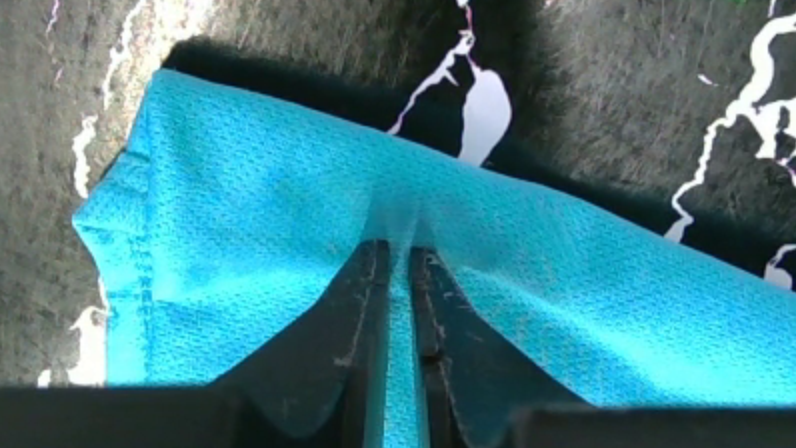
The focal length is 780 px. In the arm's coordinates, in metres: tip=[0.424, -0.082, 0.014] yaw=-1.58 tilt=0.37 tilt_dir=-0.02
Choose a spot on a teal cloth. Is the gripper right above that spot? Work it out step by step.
Teal cloth: at (241, 197)
Spot straight below the gripper: (400, 266)
Error right in the image ≈ -0.028 m
Error up in the image ≈ 0.018 m
Image right, in the arm's axes = (cos(yaw), sin(yaw)) = (cos(-1.58), sin(-1.58)) = (-0.009, -1.000)
Image up, in the arm's axes = (-sin(yaw), cos(yaw)) = (1.000, -0.009)
Move = error right × image right + error up × image up = -0.028 × (-0.009, -1.000) + 0.018 × (1.000, -0.009) = (0.018, 0.028) m
Target = tip + move = (0.424, -0.082) + (0.018, 0.028) = (0.442, -0.054) m
Length of the move = √(0.018² + 0.028²) = 0.033 m
Lined up (within 0.02 m)? 0.033 ≥ 0.02, so no
